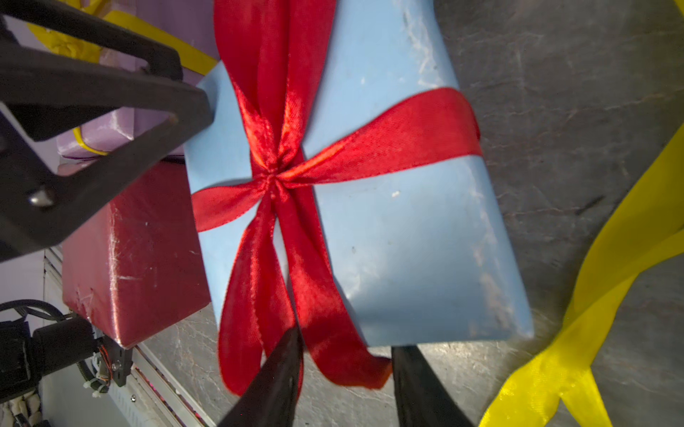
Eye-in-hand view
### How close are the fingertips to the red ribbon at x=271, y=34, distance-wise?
Approximately 111 millimetres.

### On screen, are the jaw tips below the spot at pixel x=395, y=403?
No.

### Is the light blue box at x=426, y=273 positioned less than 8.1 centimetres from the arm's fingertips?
Yes.

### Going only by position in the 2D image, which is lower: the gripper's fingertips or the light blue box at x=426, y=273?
The gripper's fingertips.

